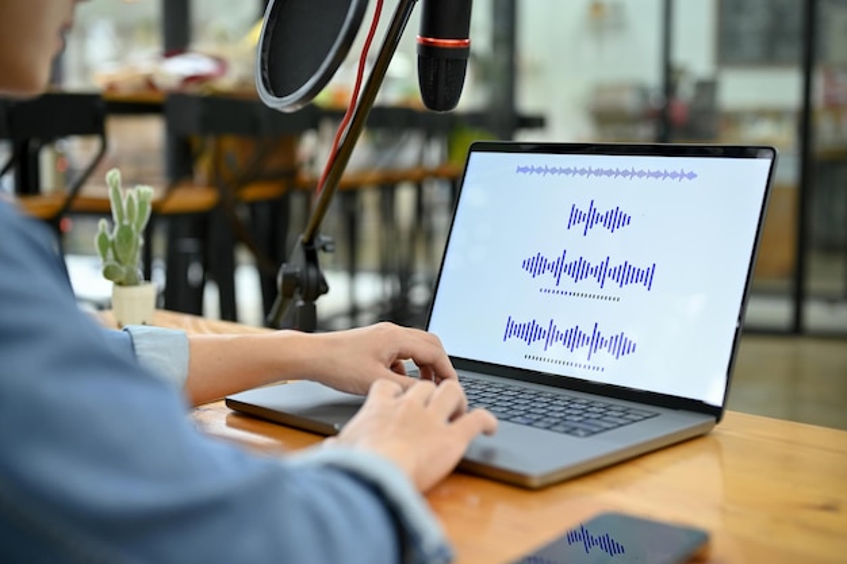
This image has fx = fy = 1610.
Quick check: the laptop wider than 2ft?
no

